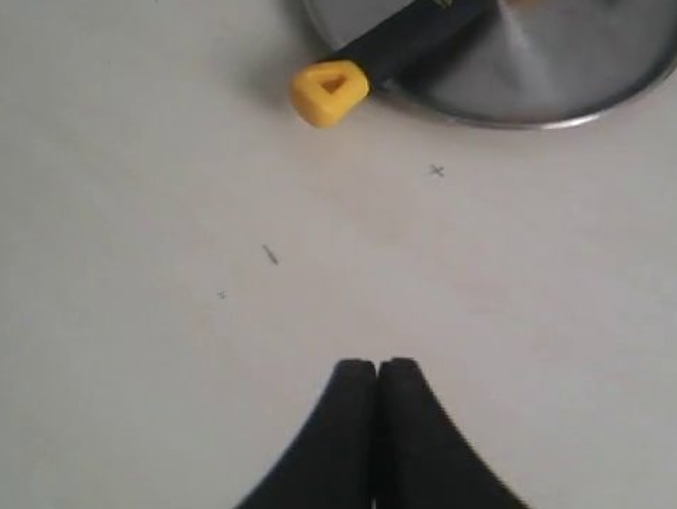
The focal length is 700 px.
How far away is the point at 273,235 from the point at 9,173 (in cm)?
15.0

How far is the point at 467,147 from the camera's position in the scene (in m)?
0.404

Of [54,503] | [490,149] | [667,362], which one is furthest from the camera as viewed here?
[490,149]

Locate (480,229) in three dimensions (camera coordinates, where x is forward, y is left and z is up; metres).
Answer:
(0.380, -0.077, 0.014)

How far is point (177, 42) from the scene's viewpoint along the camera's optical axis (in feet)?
1.434

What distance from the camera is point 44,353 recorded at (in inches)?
13.87

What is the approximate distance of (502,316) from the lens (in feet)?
1.171

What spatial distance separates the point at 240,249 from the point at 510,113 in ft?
0.581

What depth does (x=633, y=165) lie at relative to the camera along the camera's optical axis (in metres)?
0.398

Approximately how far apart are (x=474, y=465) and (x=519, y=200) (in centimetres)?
31.9

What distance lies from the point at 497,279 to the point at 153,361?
0.582 ft

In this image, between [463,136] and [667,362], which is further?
[463,136]

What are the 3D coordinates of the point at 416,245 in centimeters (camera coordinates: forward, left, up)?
(37.5, -4.2, 0.5)

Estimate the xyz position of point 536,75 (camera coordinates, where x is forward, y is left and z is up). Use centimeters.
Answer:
(42.5, -12.2, 11.1)

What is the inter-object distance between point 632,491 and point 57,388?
0.269 meters

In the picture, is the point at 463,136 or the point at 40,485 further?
the point at 463,136

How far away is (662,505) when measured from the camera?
0.318 m

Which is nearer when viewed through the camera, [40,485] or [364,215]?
[40,485]

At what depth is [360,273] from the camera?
1.208 ft

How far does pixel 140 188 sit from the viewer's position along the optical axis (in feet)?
1.287

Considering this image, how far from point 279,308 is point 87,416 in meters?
0.100

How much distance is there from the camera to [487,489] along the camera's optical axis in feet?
0.261

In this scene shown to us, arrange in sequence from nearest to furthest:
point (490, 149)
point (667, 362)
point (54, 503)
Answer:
1. point (54, 503)
2. point (667, 362)
3. point (490, 149)
